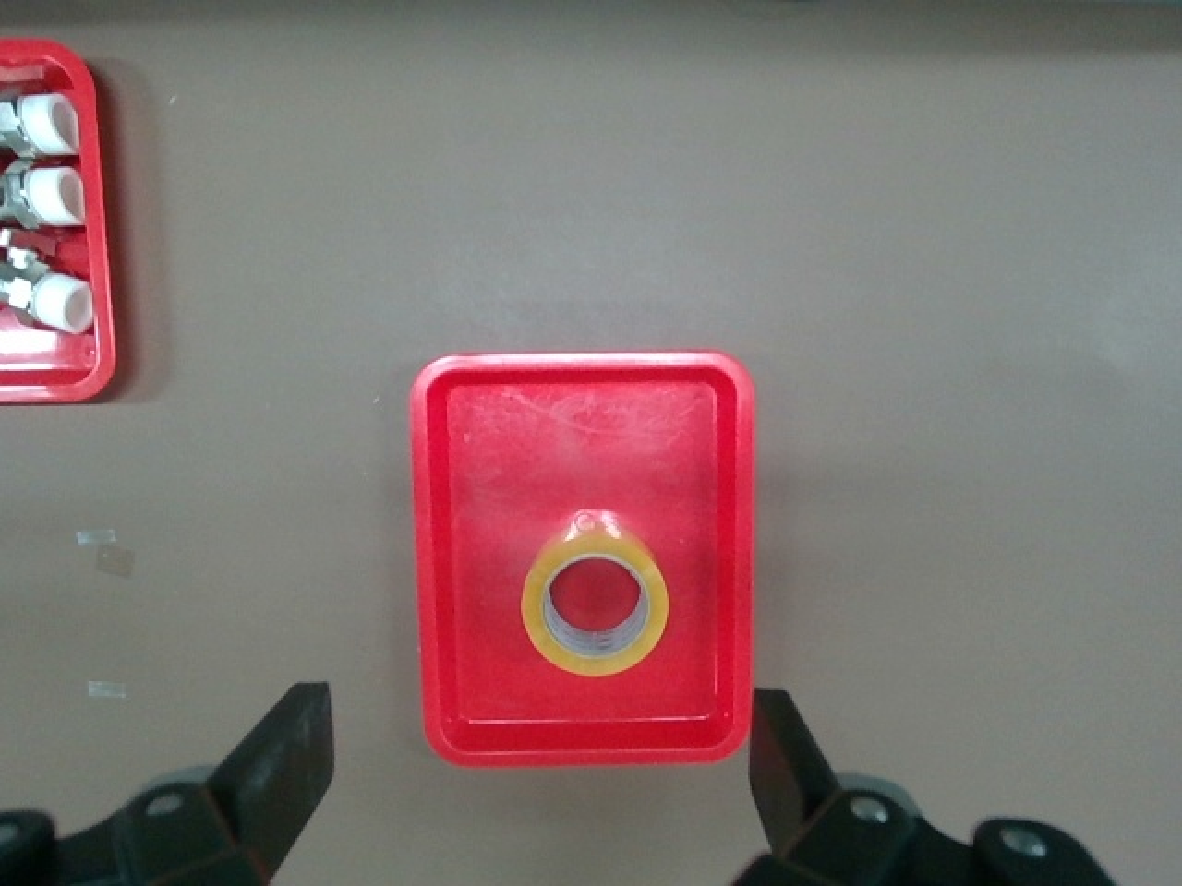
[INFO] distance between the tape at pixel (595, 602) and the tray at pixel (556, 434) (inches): 5.6
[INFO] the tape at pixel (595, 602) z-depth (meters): 0.591
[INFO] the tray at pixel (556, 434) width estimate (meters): 0.264
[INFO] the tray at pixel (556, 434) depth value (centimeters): 57.7
